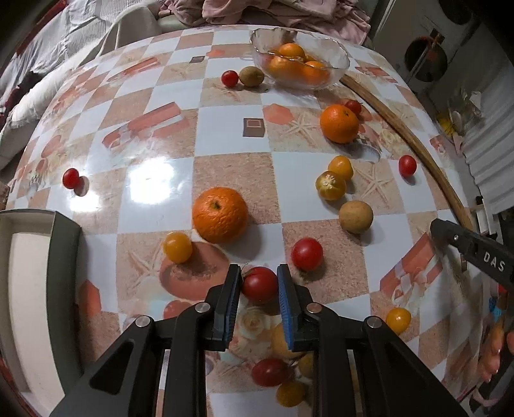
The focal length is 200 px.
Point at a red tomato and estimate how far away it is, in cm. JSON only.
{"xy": [307, 251], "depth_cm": 12.1}
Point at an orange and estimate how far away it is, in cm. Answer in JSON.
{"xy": [220, 210], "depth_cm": 11.2}
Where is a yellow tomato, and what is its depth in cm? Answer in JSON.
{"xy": [331, 186], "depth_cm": 13.7}
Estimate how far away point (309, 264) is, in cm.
12.2
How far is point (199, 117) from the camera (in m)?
0.17
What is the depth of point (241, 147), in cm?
16.2
